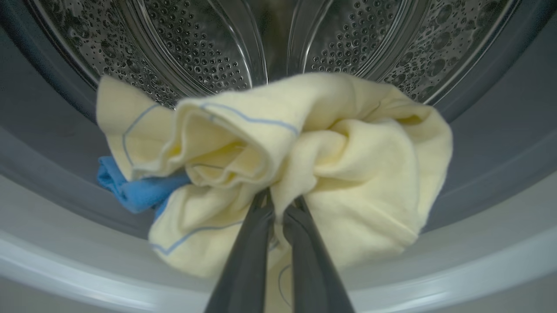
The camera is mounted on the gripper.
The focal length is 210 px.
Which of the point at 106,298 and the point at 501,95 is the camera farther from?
point at 106,298
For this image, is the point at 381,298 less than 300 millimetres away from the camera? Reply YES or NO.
YES.
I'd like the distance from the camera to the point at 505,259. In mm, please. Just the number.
129
